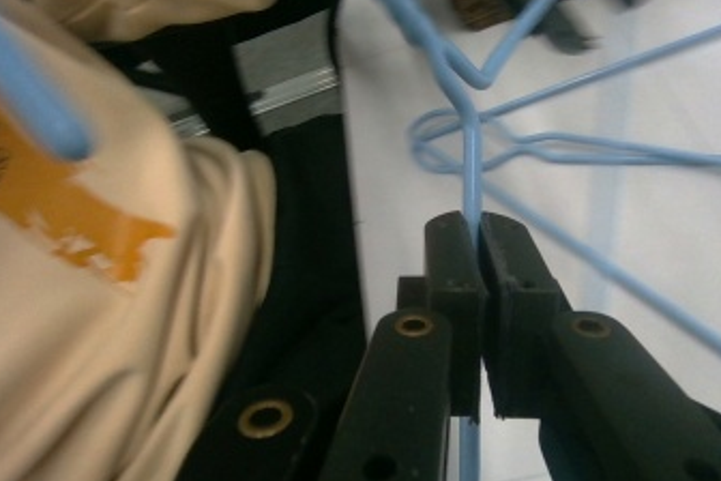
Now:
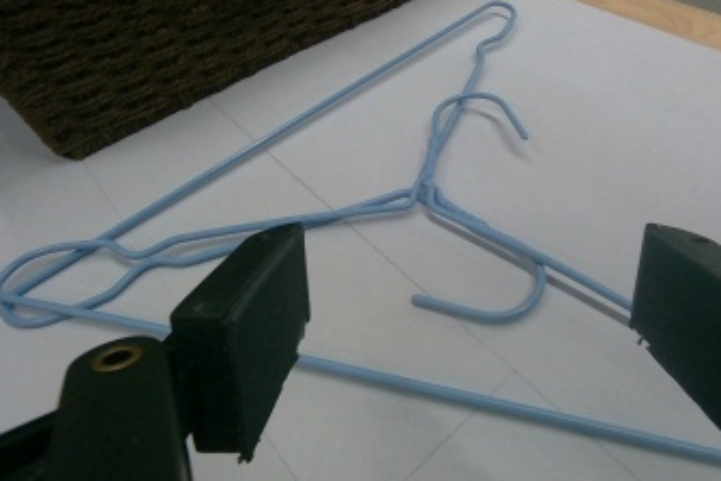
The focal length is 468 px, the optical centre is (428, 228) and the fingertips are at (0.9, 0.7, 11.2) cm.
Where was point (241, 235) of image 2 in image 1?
[607, 149]
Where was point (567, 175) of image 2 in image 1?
out of view
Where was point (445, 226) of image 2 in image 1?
out of view
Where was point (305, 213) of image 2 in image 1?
[676, 148]
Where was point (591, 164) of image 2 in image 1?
out of view
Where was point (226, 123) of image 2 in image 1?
[614, 24]
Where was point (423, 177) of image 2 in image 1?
out of view
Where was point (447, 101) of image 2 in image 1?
out of view
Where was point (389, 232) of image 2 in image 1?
out of view
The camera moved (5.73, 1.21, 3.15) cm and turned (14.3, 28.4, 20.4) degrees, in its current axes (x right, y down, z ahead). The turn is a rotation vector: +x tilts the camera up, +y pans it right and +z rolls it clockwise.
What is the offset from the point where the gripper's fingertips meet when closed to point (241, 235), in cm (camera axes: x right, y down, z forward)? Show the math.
Match in image 1: (607, 149)
Lens distortion: small
With the camera's turn undone = (607, 149) rotated by (-14.3, -28.4, -20.4) degrees = (354, 254)
Parallax in x = 354 - 241 = 113 px
Pixels from centre = 354 - 428 = -74 px
Depth = (focal length · move right - pixels from centre · move ahead) / parallax = (468 · 5.73 - (-74) · 3.15) / 113 = (2681.64 - (-233.1)) / 113 = 2914.74 / 113 = 25.8 cm
Right of the camera = (x - centre x) · depth / focal length = (241 - 428) · 25.8 / 468 = -10.3 cm
Down from the camera = (y - centre y) · depth / focal length = (235 - 228) · 25.8 / 468 = 0.4 cm
From the fingertips = (right, down, depth) - fingertips = (-10.3, 0.4, 25.8) - (0.9, 0.7, 11.2) = (-11.2, -0.3, 14.6) cm
Between the fingers? no
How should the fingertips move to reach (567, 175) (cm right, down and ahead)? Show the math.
Match in image 1: out of view, so can't triangulate
Depth by eye ≈ 27.2 cm
Right of the camera = (x - centre x) · depth / focal length = (567 - 428) · 27.2 / 468 = 8.1 cm
Down from the camera = (y - centre y) · depth / focal length = (175 - 228) · 27.2 / 468 = -3.1 cm
From the fingertips = (right, down, depth) - fingertips = (8.1, -3.1, 27.2) - (0.9, 0.7, 11.2) = (7.2, -3.8, 16.0) cm
Between the fingers? no
